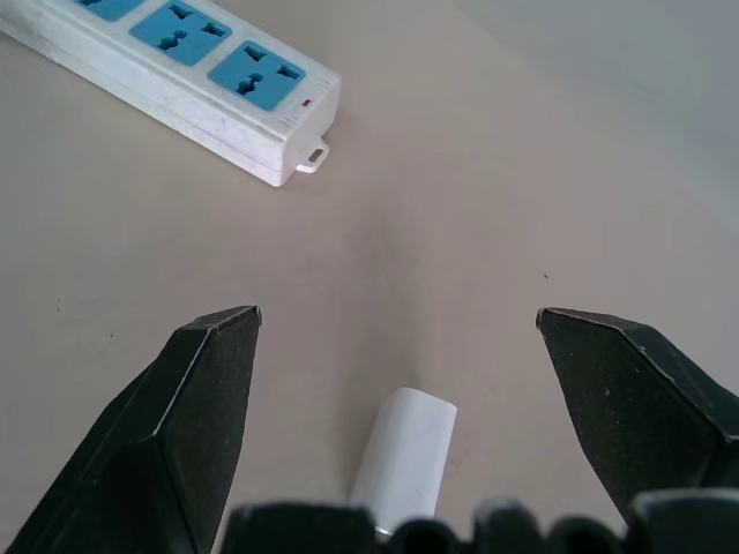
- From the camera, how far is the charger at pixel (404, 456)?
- 16.5 cm
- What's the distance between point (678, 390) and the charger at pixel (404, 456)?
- 11.8 cm
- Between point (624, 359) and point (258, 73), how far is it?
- 19.8 cm
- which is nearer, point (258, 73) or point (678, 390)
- Point (678, 390)
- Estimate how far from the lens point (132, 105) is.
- 22.5 cm
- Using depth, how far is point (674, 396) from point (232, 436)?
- 7.1 cm
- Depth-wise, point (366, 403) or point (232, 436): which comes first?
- Point (232, 436)
